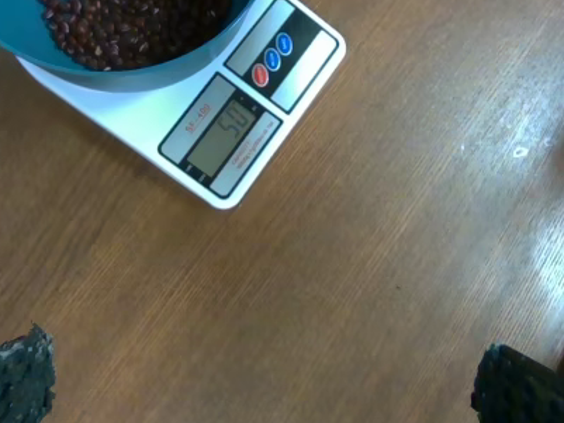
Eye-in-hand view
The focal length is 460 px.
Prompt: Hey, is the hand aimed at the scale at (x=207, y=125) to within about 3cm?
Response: no

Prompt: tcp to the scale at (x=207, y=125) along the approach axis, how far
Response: 223mm

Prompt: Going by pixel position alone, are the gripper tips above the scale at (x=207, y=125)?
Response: no

